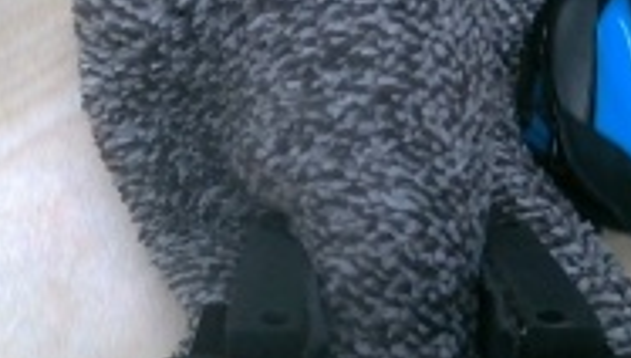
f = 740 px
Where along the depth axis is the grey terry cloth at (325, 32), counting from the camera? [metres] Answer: 0.079 metres
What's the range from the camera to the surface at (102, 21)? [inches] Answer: 3.5 inches
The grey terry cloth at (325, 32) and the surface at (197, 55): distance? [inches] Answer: 0.7 inches
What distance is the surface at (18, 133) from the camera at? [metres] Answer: 0.121 metres
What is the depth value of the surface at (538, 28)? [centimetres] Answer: 11.0 centimetres
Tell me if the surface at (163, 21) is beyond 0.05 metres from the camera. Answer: yes
